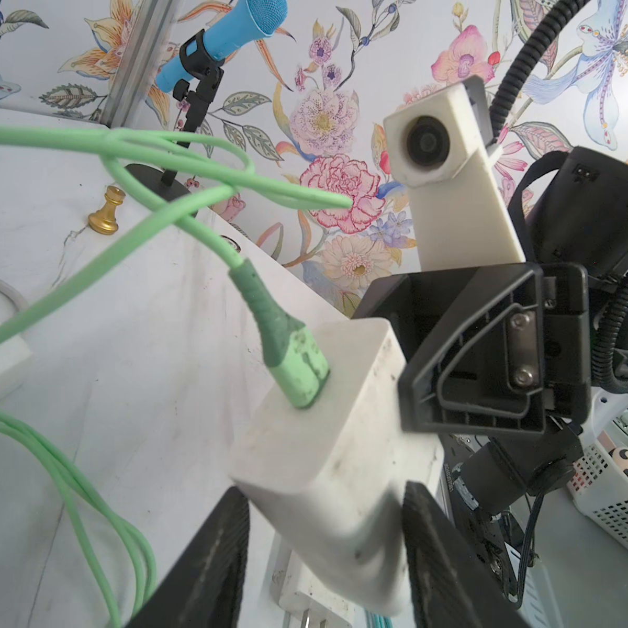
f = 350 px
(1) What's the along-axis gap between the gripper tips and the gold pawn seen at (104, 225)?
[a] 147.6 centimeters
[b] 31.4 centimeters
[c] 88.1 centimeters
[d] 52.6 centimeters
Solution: [b]
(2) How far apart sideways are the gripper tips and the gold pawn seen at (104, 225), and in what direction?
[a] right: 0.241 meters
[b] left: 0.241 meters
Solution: [b]
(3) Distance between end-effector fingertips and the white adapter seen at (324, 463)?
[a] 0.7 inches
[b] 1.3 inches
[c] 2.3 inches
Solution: [b]
